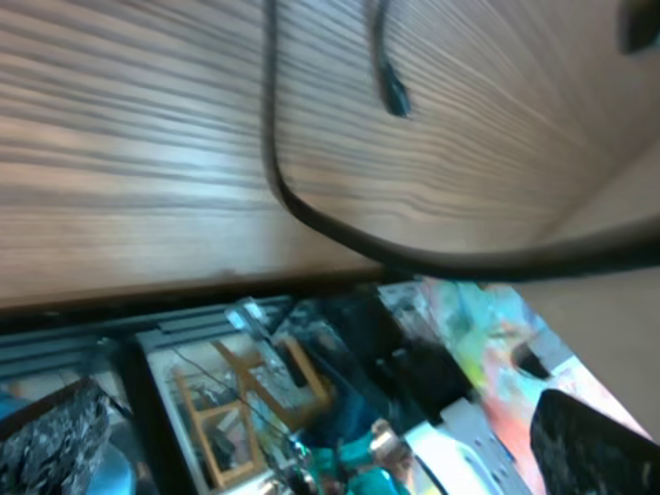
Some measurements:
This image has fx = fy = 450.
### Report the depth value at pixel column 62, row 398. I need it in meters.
roughly 0.080 meters

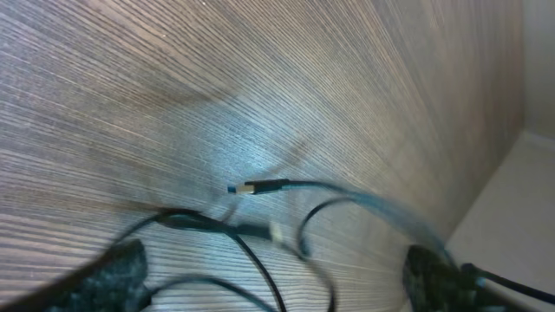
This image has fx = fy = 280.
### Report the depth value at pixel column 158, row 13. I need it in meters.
roughly 0.166 meters

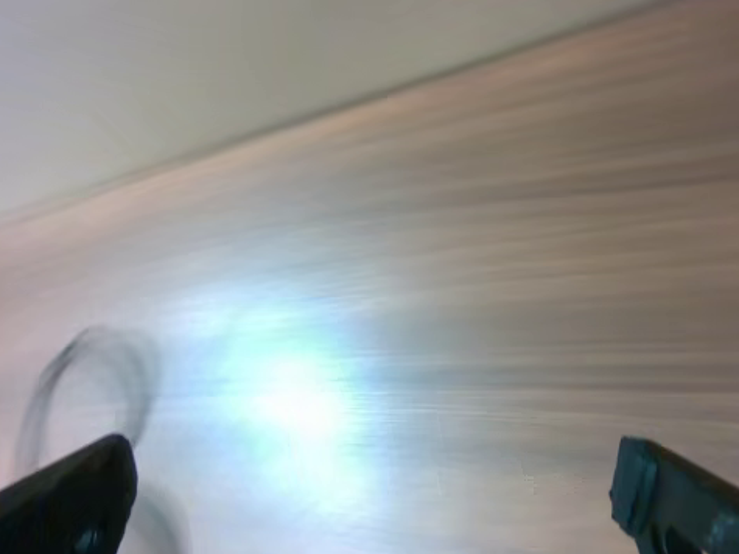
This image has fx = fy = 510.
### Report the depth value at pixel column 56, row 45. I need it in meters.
roughly 0.338 meters

